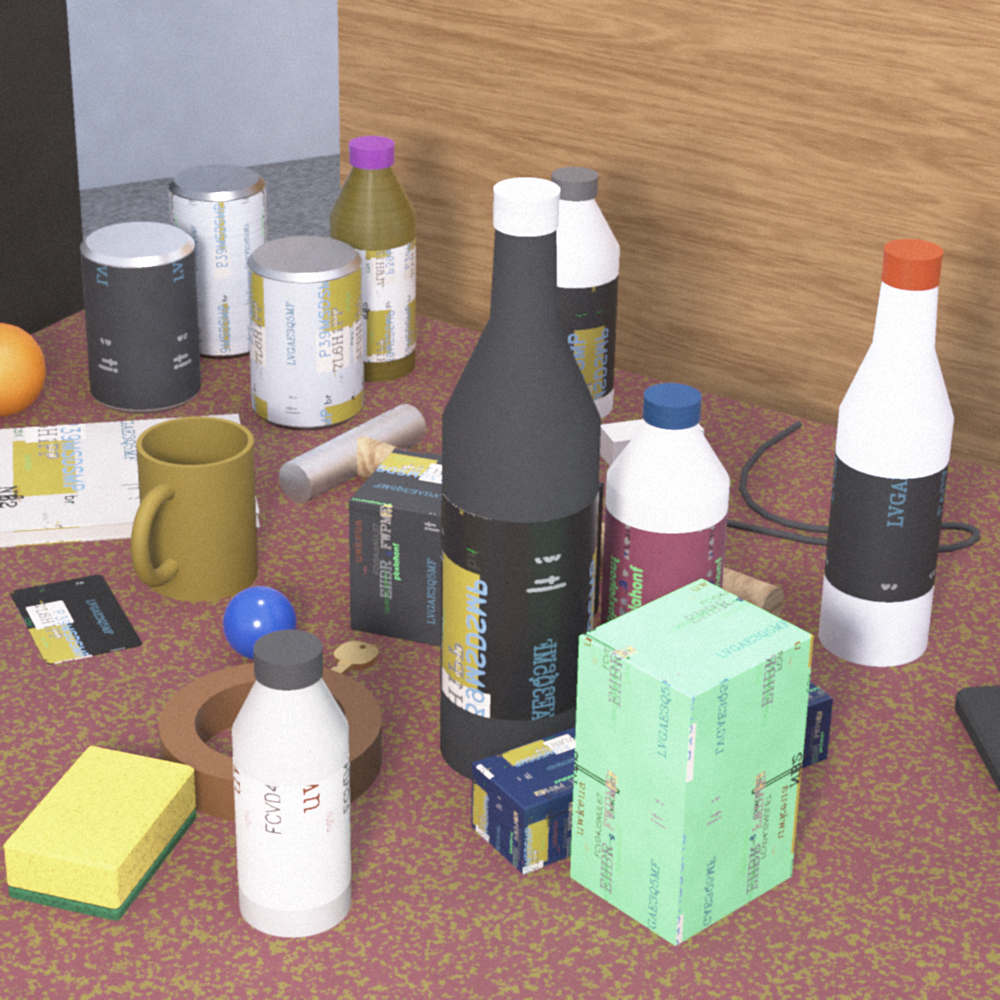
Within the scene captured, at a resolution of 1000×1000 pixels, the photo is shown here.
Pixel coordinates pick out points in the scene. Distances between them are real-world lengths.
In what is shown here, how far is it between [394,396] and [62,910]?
22.82 inches

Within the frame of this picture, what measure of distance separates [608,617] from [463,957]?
26.1cm

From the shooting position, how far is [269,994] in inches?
40.06

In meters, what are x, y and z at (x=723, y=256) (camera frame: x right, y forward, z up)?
(0.171, 1.781, 0.186)

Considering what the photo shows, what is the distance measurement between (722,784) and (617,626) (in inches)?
3.30

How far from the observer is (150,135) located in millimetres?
4648

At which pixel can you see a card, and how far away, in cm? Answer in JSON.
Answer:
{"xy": [75, 619], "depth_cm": 129.9}

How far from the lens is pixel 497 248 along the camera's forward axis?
3.485ft

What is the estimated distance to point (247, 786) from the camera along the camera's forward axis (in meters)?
1.024

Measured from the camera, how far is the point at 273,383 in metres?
1.506

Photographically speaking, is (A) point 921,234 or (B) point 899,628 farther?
(A) point 921,234

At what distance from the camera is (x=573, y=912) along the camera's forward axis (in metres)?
1.073

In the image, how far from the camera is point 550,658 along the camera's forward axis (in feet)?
3.708

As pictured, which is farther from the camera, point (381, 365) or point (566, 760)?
point (381, 365)

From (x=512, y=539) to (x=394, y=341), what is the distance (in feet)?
1.663

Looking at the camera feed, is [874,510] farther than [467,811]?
Yes

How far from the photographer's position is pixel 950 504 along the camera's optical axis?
1443 millimetres

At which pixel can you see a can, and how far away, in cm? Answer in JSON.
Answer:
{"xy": [221, 248], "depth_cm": 157.8}

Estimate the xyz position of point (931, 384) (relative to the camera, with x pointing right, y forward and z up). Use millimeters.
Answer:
(224, 1208, 60)
